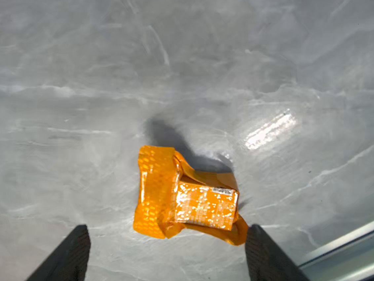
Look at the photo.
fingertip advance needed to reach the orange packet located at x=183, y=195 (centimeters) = 5
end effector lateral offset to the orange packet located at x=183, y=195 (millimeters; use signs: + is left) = -13
